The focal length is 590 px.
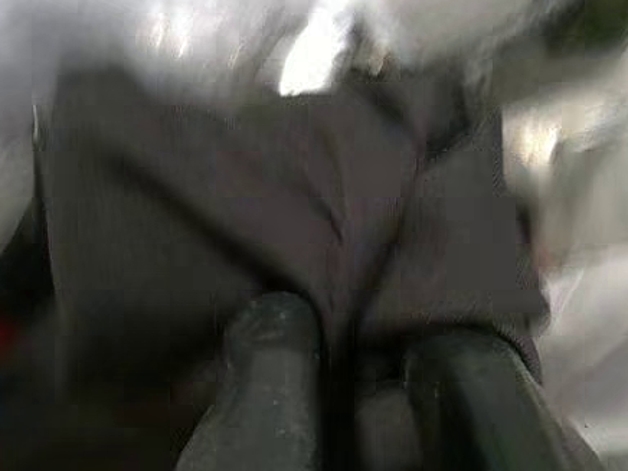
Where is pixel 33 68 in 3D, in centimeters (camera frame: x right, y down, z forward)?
(-8.3, -4.9, 17.2)

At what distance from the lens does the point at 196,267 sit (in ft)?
0.320

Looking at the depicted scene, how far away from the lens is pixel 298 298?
0.285 feet

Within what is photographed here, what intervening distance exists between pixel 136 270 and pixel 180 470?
4.7 cm

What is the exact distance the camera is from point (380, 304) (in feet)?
0.288

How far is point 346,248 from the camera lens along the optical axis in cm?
9.5

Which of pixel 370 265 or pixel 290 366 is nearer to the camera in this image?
pixel 290 366

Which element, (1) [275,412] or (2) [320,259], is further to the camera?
(2) [320,259]

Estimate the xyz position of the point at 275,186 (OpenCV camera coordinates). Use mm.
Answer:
(-7, -9, 103)

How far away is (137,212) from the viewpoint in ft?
0.339

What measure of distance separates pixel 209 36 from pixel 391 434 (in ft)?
0.546

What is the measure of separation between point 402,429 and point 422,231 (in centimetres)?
3.3

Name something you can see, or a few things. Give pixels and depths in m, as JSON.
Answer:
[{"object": "dark garment", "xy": [267, 223], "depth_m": 0.097}]

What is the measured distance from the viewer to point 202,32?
203 millimetres

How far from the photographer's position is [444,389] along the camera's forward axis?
0.226ft

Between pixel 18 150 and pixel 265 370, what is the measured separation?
159mm

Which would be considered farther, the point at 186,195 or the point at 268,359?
the point at 186,195

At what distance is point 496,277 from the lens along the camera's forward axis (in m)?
0.089
